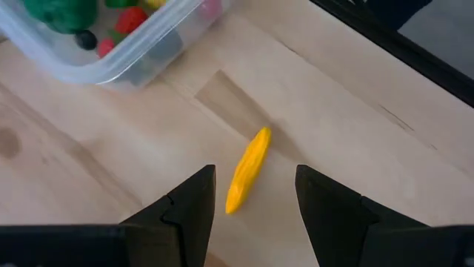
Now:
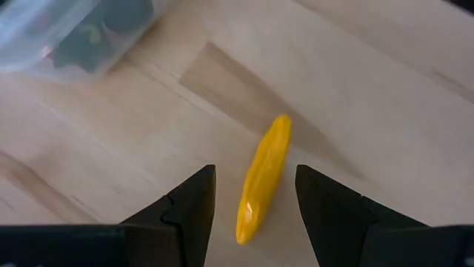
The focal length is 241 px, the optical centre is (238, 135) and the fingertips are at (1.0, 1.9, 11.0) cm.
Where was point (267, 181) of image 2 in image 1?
[249, 171]
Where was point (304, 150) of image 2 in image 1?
[279, 153]
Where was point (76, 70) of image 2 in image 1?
[127, 84]
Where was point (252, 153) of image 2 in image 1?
[241, 152]
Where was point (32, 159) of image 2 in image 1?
[88, 142]
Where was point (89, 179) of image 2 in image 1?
[127, 162]
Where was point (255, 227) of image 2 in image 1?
[240, 201]
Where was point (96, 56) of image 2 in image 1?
[141, 76]
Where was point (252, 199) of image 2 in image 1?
[238, 183]
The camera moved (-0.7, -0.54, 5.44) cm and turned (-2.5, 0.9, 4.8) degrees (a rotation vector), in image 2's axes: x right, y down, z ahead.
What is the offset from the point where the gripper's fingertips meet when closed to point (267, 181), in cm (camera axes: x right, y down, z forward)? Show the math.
Same point in image 1: (249, 171)
Lens distortion: small
Corrected for the turn = (249, 171) rotated by (2.5, -0.9, -4.8) degrees = (248, 159)
Parallax in y = 159 - 181 = -22 px
Pixels from centre = 159 - 135 = 24 px
Depth = (focal length * move down - pixels from centre * move ahead) / parallax = (241 * (-0.54) - 24 * 5.44) / (-22) = (-130.14 - 130.56) / (-22) = -260.7 / (-22) = 11.8 cm
Right of the camera = (x - centre x) * depth / focal length = (267 - 238) * 11.8 / 241 = 1.4 cm
Down from the camera = (y - centre y) * depth / focal length = (181 - 135) * 11.8 / 241 = 2.3 cm
Offset = (right, down, depth) - fingertips = (1.4, 2.3, 11.8) - (1.0, 1.9, 11.0) = (0.4, 0.4, 0.8) cm
Between the fingers? maybe
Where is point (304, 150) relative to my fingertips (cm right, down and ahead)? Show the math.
Same point in image 1: (279, 153)
Lens distortion: small
Corrected for the turn = (279, 153) rotated by (2.5, -0.9, -4.8) degrees = (276, 139)
Parallax in x = 276 - 304 = -28 px
Pixels from centre = 276 - 238 = 38 px
Depth = (focal length * move right - pixels from centre * move ahead) / parallax = (241 * (-0.7) - 38 * 5.44) / (-28) = (-168.7 - 206.72) / (-28) = -375.42 / (-28) = 13.4 cm
Right of the camera = (x - centre x) * depth / focal length = (304 - 238) * 13.4 / 241 = 3.7 cm
Down from the camera = (y - centre y) * depth / focal length = (150 - 135) * 13.4 / 241 = 0.8 cm
Offset = (right, down, depth) - fingertips = (3.7, 0.8, 13.4) - (1.0, 1.9, 11.0) = (2.7, -1.1, 2.4) cm
Between the fingers? no
